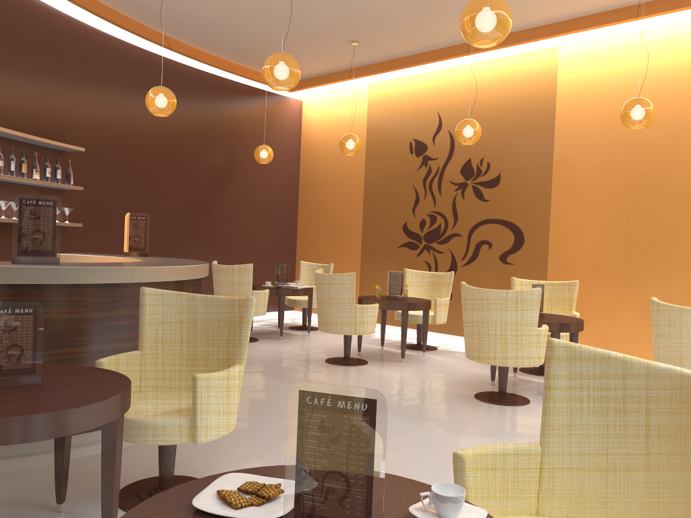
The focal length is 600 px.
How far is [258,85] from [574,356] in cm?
890

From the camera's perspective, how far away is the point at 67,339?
3521 mm

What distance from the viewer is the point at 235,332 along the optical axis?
10.3 ft

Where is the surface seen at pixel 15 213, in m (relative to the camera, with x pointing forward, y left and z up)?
(3.52, 1.94, 0.27)

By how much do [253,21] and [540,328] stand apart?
507 cm

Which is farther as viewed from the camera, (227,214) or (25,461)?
(227,214)

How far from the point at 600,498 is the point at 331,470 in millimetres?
1085

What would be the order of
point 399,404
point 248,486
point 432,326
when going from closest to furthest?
point 248,486
point 399,404
point 432,326

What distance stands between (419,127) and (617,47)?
2844 mm

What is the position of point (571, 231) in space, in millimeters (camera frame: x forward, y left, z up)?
(7277, -2745, 341)

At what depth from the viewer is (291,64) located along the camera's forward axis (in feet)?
15.1

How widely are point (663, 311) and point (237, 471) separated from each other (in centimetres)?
355

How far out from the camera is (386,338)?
8.50m

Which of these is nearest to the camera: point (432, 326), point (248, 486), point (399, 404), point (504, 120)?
point (248, 486)

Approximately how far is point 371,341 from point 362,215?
7.57 ft

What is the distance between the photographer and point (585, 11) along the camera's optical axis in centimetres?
662

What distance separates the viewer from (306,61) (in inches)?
349

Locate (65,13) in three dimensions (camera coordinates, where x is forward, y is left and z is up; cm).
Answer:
(682, 320, 280)

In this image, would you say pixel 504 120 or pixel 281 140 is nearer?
pixel 504 120

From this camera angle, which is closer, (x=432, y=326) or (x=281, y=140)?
(x=432, y=326)

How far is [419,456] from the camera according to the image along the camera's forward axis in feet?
12.2

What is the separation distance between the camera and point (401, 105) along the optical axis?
9051 mm

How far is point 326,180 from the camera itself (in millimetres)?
10111
